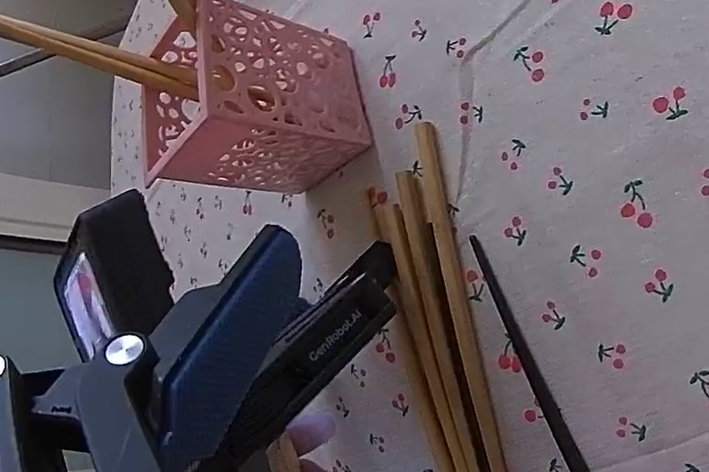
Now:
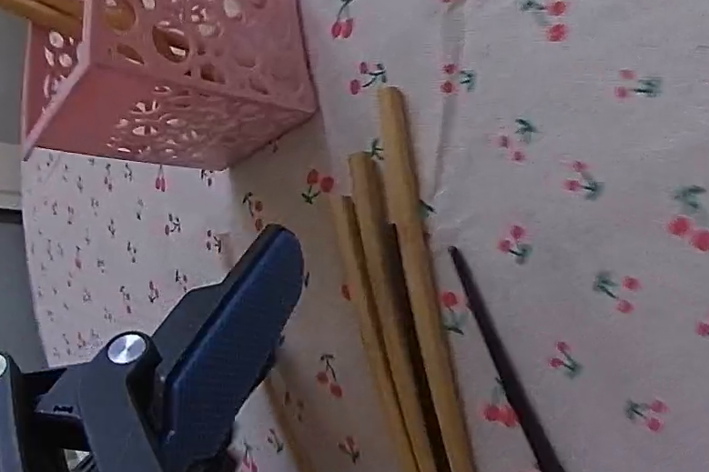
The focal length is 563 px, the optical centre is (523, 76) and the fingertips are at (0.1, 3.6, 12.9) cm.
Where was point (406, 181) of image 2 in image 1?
[438, 191]
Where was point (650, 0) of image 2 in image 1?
[602, 46]
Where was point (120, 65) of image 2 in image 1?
[227, 116]
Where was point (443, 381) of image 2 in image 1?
[468, 340]
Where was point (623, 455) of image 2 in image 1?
[599, 390]
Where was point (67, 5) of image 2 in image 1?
[173, 71]
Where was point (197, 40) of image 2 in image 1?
[279, 94]
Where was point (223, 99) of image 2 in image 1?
[300, 137]
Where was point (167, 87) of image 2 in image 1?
[259, 130]
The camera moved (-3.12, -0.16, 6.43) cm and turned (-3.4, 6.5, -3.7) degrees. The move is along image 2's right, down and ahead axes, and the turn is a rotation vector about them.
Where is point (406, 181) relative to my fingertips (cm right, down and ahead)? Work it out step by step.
In image 1: (438, 191)
Lens distortion: small
Without the rotation = (438, 191) rotated by (3.4, -6.5, 3.7) degrees = (366, 151)
Disparity in x = 366 − 406 = -40 px
Pixels from centre = 366 − 523 = -157 px
Depth = (focal length × move right − pixels from centre × move ahead) / disparity = (563 × (-3.12) − (-157) × 6.43) / (-40) = (-1756.56 − (-1009.51)) / (-40) = -747.05 / (-40) = 18.7 cm
Right of the camera = (x − centre x) × depth / focal length = (406 − 523) × 18.7 / 563 = -3.9 cm
Down from the camera = (y − centre y) × depth / focal length = (181 − 76) × 18.7 / 563 = 3.5 cm
Offset = (right, down, depth) − fingertips = (-3.9, 3.5, 18.7) − (0.1, 3.6, 12.9) = (-4.0, -0.1, 5.8) cm
If I closed now, would that point be between the fingertips? no
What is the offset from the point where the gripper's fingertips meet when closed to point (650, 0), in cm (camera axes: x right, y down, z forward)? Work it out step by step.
In image 1: (602, 46)
Lens distortion: small
Without the rotation = (602, 46) rotated by (3.4, -6.5, 3.7) degrees = (541, 16)
Disparity in x = 541 − 650 = -109 px
Pixels from centre = 541 − 523 = 18 px
Depth = (focal length × move right − pixels from centre × move ahead) / disparity = (563 × (-3.12) − 18 × 6.43) / (-109) = (-1756.56 − 115.74) / (-109) = -1872.3 / (-109) = 17.2 cm
Right of the camera = (x − centre x) × depth / focal length = (650 − 523) × 17.2 / 563 = 3.9 cm
Down from the camera = (y − centre y) × depth / focal length = (0 − 76) × 17.2 / 563 = -2.3 cm
Offset = (right, down, depth) − fingertips = (3.9, -2.3, 17.2) − (0.1, 3.6, 12.9) = (3.8, -5.9, 4.3) cm
If I closed now, would that point be between the fingertips? no
